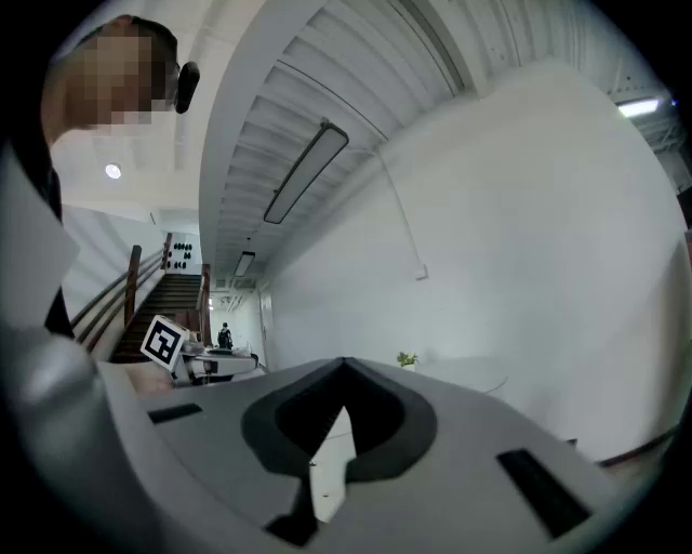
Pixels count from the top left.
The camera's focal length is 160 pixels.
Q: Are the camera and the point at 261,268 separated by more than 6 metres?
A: nope
